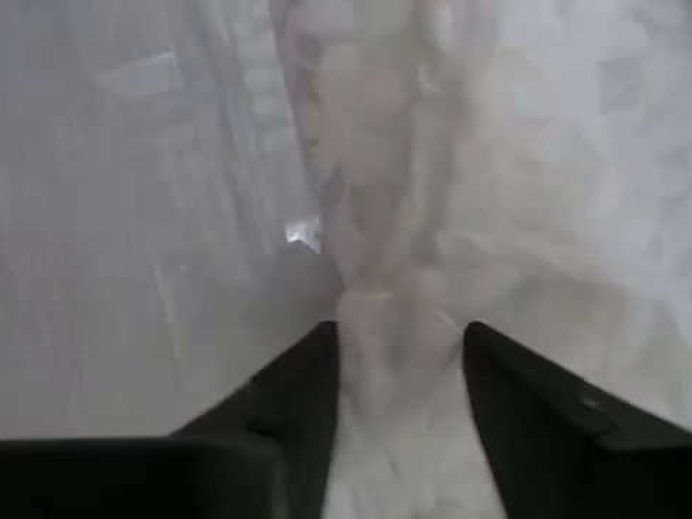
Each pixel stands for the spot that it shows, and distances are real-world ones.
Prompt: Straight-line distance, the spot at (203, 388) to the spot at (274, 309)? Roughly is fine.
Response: about 3 centimetres

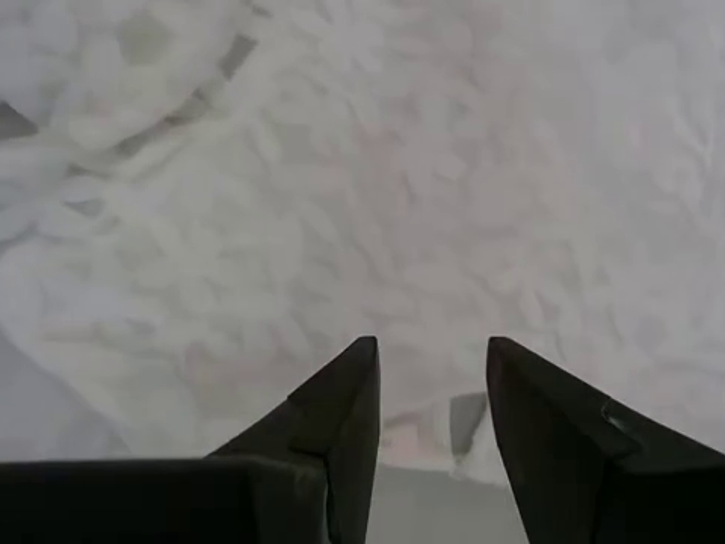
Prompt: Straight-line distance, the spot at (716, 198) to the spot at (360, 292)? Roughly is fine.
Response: about 20 centimetres

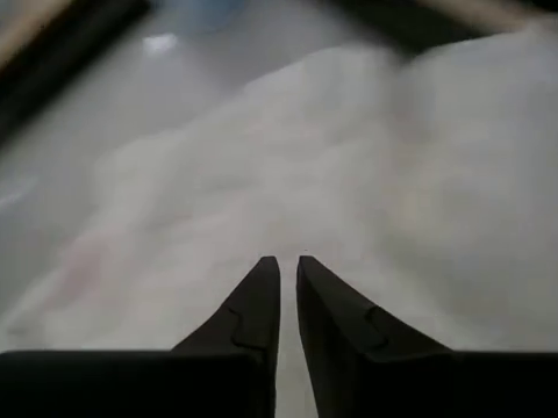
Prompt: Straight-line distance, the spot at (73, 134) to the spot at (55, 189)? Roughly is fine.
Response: about 5 centimetres

